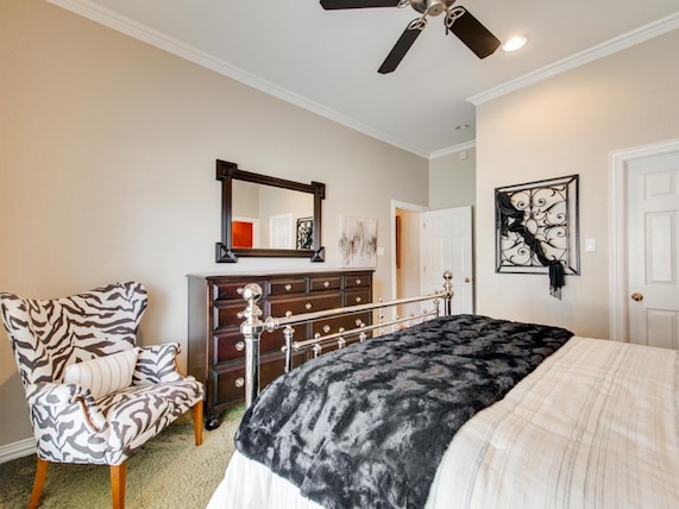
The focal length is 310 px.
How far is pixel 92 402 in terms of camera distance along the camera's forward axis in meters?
1.53

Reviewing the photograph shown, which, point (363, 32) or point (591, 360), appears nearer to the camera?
point (591, 360)

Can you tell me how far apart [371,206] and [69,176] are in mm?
3017

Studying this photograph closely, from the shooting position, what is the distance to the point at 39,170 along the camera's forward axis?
2059 millimetres

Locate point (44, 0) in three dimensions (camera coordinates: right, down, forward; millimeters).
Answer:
(-1909, -1649, 2100)

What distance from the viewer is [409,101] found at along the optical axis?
11.3 ft

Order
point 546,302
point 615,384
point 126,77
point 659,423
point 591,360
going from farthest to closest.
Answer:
point 546,302
point 126,77
point 591,360
point 615,384
point 659,423

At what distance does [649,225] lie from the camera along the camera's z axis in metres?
2.38

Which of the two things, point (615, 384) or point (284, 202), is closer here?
point (615, 384)

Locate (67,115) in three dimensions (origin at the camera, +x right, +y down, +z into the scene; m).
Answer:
(-1.81, -0.93, 2.15)

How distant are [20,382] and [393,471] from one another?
2424mm

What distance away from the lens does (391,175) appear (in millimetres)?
4458

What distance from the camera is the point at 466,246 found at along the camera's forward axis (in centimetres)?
438

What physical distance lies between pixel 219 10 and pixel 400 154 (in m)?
2.94

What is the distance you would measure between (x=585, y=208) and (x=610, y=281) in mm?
642

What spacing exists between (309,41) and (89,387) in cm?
279

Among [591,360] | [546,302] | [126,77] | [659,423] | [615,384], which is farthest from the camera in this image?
[546,302]

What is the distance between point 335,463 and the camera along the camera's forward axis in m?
0.90

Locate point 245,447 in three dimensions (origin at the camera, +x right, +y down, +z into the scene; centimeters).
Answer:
(-34, 71, 116)

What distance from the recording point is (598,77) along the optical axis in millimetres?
2583

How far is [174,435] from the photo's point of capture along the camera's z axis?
7.07 feet

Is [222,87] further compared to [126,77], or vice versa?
[222,87]

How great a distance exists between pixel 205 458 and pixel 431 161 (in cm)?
476
